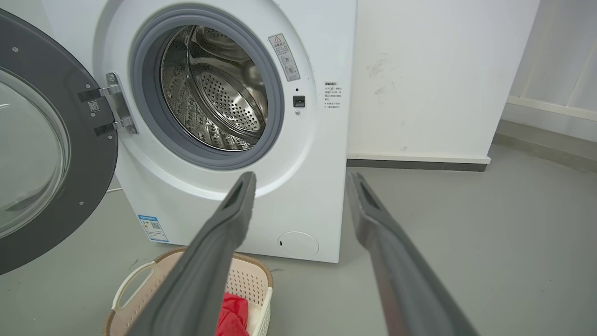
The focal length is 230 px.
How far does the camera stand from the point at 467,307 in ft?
1.787

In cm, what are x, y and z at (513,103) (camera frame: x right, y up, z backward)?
(118.4, 34.2, -119.7)

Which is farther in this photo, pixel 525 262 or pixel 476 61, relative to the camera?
pixel 476 61

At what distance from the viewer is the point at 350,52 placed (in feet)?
1.243

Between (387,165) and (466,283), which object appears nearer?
(466,283)

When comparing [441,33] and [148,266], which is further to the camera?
[441,33]

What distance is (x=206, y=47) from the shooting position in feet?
2.606

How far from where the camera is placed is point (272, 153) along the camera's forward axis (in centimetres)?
52.4

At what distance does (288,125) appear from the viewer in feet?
1.587

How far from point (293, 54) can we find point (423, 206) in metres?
0.767

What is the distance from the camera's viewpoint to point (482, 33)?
80.4 cm

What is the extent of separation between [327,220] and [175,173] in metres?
0.410

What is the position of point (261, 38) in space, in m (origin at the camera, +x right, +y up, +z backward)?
(-0.062, 0.229, -0.408)

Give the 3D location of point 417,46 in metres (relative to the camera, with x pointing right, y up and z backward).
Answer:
(0.460, 0.453, -0.857)

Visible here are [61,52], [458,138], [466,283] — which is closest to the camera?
[61,52]

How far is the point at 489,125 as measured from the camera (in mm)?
953

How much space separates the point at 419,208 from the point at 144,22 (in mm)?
979

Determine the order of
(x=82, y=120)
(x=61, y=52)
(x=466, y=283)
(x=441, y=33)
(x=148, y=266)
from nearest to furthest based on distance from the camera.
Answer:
(x=61, y=52), (x=82, y=120), (x=148, y=266), (x=466, y=283), (x=441, y=33)

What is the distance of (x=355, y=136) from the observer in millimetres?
1064

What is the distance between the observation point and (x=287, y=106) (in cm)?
46.4

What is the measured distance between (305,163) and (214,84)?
1.822 feet

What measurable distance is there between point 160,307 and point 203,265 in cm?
1.4

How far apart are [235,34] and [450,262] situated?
0.809 metres
